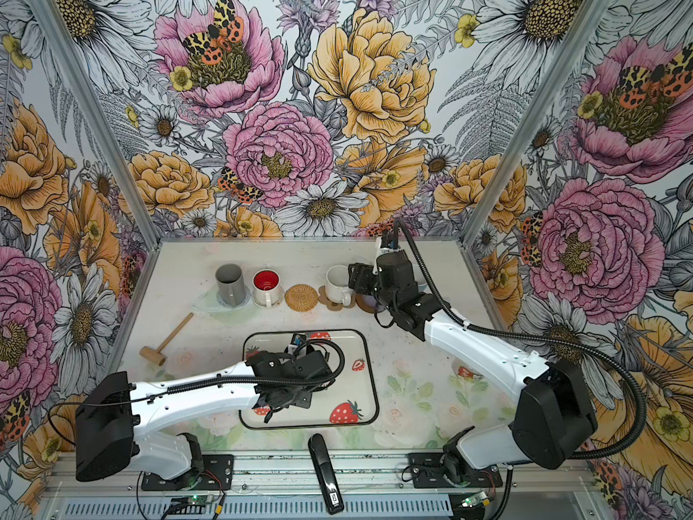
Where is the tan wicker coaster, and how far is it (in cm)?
(302, 298), 107.1 cm
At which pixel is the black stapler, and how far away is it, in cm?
(331, 490), 69.5 cm
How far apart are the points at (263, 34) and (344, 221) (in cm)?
64.3
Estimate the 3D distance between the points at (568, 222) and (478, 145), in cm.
34.4
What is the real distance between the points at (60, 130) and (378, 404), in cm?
103.5
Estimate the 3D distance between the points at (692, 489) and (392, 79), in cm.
102.4
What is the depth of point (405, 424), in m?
0.827
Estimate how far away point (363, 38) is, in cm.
80.2
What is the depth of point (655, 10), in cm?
62.5
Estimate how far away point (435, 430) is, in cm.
81.5
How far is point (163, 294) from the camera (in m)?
1.088
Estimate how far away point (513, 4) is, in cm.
75.4
